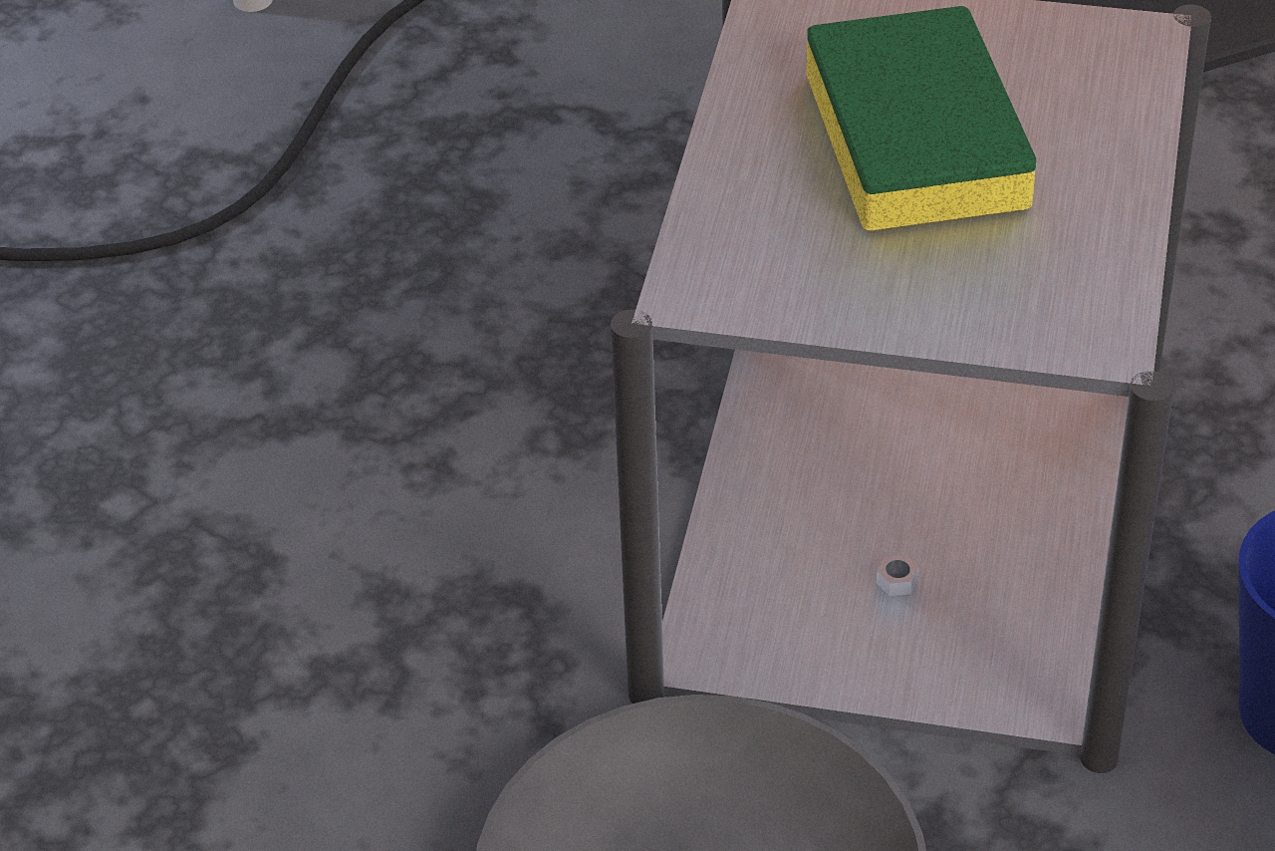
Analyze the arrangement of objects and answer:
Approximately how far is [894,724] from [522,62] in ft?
1.633

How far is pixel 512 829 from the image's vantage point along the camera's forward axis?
3.573 feet

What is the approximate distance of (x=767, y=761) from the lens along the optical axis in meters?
1.119

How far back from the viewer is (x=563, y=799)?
3.633ft

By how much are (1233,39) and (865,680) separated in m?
0.492

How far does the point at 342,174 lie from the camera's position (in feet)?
4.673

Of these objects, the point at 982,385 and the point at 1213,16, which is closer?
the point at 982,385

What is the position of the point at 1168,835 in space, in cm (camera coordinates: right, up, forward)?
(21.4, -16.5, 110.9)

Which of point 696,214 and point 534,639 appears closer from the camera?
point 696,214

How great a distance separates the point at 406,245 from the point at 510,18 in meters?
0.196

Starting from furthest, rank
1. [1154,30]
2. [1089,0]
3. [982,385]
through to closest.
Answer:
[1089,0]
[982,385]
[1154,30]

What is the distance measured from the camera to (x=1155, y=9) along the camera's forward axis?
4.889ft

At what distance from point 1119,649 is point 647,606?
190 mm

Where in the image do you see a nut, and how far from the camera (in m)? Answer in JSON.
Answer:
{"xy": [899, 567], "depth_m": 1.203}

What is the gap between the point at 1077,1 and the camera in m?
1.497

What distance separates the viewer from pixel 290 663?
3.895ft

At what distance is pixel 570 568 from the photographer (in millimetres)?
1222

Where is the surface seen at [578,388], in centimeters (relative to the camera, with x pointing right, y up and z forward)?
(-2.8, 1.8, 130.5)
